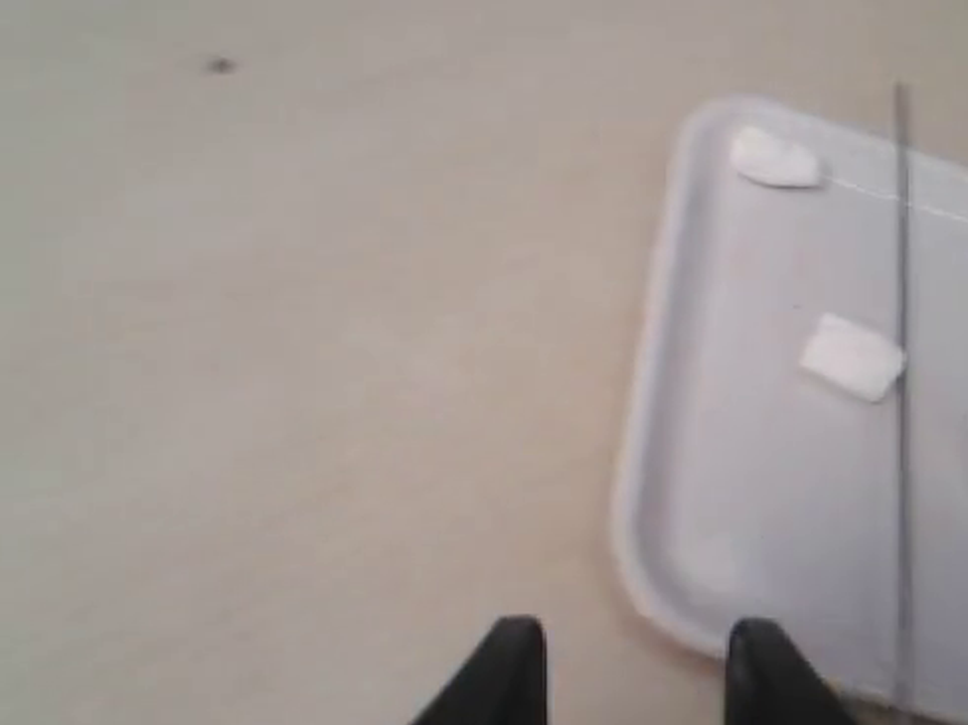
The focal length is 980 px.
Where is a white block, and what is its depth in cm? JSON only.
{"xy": [853, 356], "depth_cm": 30.1}
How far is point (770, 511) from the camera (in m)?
0.27
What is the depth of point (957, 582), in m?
0.28
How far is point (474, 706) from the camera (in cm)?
9.2
